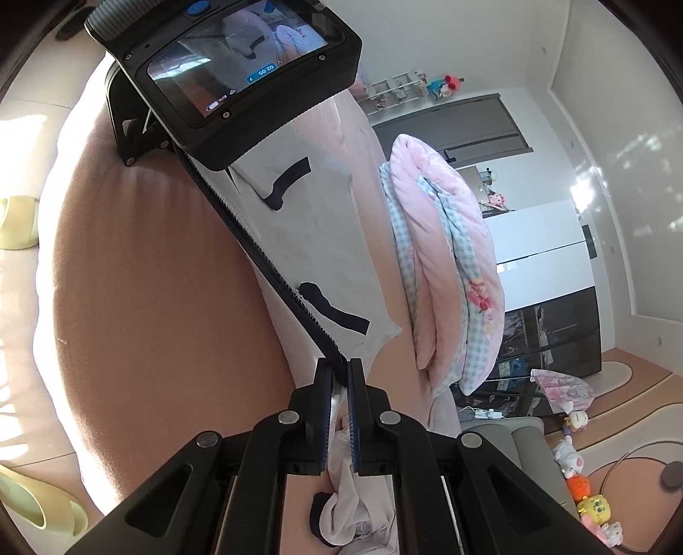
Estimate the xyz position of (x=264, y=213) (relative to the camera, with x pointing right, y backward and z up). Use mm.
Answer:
(-67, -213, 72)

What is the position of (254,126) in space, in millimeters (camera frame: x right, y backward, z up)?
(-34, -83, 67)

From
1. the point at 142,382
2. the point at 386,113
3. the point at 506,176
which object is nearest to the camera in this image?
the point at 142,382

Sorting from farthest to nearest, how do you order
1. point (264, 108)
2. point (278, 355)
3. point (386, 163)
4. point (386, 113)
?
point (386, 113)
point (386, 163)
point (278, 355)
point (264, 108)

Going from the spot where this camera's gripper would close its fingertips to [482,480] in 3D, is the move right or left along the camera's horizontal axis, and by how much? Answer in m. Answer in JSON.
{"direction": "right", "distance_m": 0.034}

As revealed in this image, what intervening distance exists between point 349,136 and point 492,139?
2.543 meters

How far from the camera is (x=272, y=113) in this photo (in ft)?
0.268

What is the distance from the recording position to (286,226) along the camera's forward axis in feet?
0.781

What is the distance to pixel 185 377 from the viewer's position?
131mm

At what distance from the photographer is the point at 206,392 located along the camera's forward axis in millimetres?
141

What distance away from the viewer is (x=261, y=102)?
0.236ft

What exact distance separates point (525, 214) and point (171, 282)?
2.458 m

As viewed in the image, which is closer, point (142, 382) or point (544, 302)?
point (142, 382)

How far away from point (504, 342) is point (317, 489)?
2.251 meters

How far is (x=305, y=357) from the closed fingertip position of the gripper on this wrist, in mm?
75

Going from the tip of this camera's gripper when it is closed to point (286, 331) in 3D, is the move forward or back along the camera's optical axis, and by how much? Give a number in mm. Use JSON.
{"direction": "forward", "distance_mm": 70}

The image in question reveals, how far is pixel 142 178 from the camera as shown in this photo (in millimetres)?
122

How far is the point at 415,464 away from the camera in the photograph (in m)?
0.054

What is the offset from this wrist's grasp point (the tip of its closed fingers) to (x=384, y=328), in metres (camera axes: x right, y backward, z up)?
(0.075, -0.328, -0.018)

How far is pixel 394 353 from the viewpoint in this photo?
0.580m

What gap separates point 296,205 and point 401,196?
720mm

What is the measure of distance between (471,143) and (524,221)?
1.183 m

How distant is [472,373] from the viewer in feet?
2.598

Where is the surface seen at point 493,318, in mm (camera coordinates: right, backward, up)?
(505, -771, -72)

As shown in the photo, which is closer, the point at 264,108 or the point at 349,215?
the point at 264,108

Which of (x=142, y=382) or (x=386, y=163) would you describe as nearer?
(x=142, y=382)

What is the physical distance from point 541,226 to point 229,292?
8.032ft
